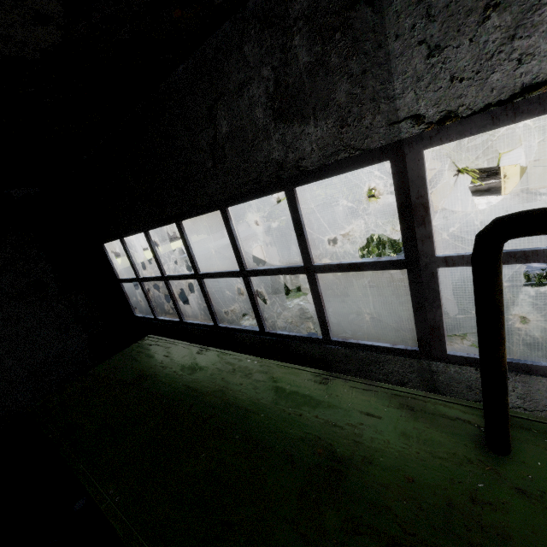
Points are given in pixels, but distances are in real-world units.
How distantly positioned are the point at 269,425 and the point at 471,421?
161 cm

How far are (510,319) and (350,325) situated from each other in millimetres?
4420

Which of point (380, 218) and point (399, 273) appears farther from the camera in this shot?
point (380, 218)

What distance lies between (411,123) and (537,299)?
8.94 m

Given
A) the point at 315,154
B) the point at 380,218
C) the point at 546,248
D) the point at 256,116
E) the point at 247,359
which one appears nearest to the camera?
the point at 546,248

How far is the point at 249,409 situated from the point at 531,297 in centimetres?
983

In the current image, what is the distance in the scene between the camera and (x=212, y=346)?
6160 mm

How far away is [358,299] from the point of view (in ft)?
37.4

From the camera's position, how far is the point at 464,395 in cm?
318

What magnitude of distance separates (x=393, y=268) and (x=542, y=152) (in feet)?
75.3

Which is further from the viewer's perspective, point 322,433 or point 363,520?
point 322,433

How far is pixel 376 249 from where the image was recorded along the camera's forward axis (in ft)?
54.6

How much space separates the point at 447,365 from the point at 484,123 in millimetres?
2484

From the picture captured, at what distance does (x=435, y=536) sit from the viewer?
149 centimetres

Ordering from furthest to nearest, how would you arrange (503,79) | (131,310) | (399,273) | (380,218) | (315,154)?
(380,218) → (399,273) → (131,310) → (315,154) → (503,79)

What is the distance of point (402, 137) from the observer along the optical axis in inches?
101

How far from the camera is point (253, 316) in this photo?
501 inches

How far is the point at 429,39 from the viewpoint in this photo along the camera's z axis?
2.20m

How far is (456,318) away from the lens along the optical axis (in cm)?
836

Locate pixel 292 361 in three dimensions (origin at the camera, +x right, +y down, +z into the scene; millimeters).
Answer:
(333, 1534, 4742)

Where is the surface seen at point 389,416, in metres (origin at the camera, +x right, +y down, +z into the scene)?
(0.96, 1.18, 2.26)

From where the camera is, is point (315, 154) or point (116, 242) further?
point (116, 242)

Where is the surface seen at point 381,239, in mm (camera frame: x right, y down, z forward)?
(7542, -2355, 19078)
